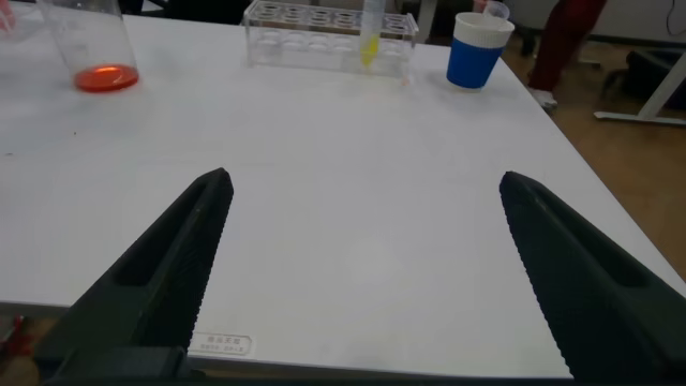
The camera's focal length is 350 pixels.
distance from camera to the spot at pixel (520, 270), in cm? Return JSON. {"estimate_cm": 27.8}
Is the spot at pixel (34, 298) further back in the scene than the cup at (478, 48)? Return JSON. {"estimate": false}
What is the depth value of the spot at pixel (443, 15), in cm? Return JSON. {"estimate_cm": 285.1}
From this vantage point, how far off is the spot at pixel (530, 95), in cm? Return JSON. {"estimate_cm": 51.2}
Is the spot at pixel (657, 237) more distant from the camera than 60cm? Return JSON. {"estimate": true}
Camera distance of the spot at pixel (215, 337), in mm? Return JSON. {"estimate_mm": 219}
